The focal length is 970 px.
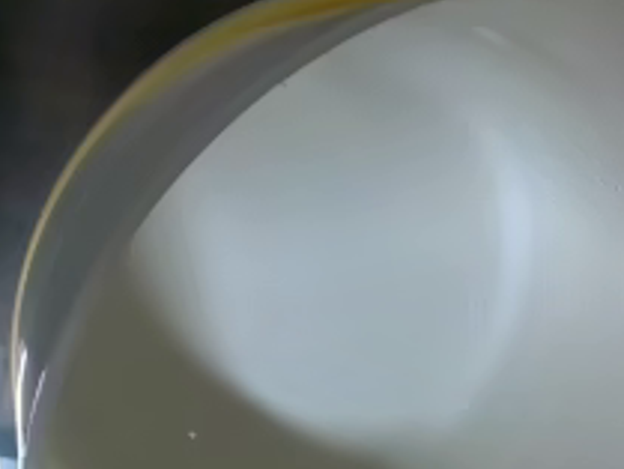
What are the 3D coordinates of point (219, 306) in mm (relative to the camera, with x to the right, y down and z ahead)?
(-20, 15, 208)

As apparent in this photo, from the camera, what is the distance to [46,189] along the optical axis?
200 millimetres

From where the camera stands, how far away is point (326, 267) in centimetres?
21.0

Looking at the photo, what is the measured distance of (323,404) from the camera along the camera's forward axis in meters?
0.215

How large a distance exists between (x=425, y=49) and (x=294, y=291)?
5.6 cm

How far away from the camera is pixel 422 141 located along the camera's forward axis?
20.4cm

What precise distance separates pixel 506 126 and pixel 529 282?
0.110 ft

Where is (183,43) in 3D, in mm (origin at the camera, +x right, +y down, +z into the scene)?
(-26, -38, 195)

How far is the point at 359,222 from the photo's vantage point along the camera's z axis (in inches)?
8.19

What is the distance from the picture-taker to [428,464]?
8.33 inches

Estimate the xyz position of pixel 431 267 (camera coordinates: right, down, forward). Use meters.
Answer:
(0.023, 0.007, 0.212)

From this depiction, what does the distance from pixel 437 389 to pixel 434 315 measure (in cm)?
1.6

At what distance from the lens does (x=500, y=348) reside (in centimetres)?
21.4

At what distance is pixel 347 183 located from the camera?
0.205 metres

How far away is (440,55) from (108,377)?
0.292 ft

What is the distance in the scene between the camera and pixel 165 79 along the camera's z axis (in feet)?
0.621
